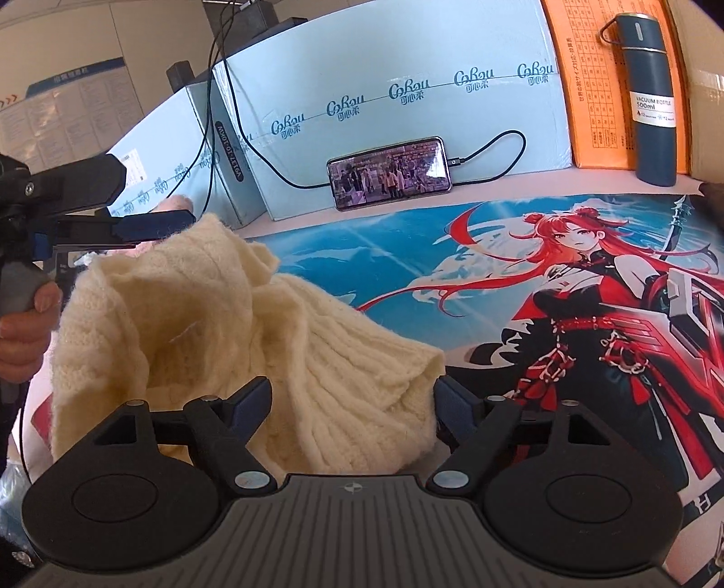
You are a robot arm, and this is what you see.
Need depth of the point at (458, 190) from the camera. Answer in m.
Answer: 0.423 metres.
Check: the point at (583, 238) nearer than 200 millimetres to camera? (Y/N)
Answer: N.
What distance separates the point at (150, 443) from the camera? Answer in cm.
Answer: 6.3 centimetres.
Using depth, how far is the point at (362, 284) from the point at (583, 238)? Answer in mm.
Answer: 203 millimetres.
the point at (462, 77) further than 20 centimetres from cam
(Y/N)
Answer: Y.
